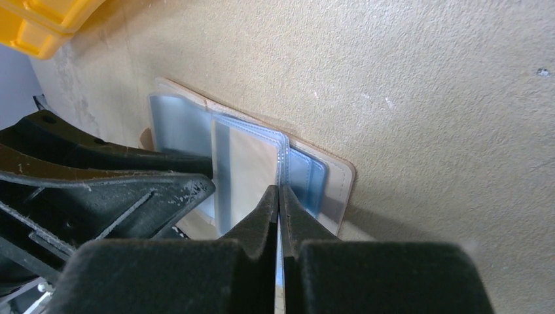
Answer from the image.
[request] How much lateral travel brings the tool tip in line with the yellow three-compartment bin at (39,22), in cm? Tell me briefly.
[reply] Roughly 17.5 centimeters left for the yellow three-compartment bin.
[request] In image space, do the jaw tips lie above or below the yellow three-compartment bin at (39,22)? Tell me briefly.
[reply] The jaw tips appear below the yellow three-compartment bin at (39,22) in the photo.
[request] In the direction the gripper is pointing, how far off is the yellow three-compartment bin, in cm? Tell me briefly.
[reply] 12.4 centimeters ahead.
